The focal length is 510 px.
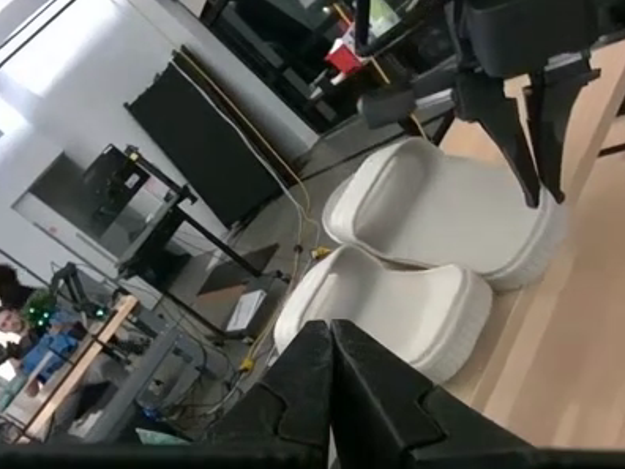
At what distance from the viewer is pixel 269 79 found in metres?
4.749

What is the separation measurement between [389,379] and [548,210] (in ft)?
0.958

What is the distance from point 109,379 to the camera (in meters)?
3.017

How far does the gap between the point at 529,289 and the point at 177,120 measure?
169.40 inches

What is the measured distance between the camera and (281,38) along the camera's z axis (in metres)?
4.612

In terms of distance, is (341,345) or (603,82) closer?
(341,345)

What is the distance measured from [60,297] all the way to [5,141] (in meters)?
1.582

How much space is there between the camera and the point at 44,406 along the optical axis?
267.1 centimetres

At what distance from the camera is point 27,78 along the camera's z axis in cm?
403.1

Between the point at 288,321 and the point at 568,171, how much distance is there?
0.770 feet

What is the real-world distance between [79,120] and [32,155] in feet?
1.566

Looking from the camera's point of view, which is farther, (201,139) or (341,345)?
(201,139)

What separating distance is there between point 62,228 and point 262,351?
217.1 cm

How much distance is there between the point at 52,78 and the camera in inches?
161.58

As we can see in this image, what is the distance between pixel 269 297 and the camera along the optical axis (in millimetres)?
3493

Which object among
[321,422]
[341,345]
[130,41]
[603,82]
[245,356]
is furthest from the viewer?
[130,41]

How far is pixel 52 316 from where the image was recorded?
3.127 m

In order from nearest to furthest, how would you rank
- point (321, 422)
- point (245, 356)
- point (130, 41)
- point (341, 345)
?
point (321, 422)
point (341, 345)
point (245, 356)
point (130, 41)

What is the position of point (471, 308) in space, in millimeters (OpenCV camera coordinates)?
(91, 43, 299)

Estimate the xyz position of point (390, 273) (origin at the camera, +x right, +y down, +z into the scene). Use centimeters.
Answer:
(6.0, 3.1, 40.2)

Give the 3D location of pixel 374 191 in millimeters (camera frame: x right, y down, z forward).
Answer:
(50, -34, 423)

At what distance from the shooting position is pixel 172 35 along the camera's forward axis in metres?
4.452

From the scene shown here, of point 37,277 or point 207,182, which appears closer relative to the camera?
point 37,277
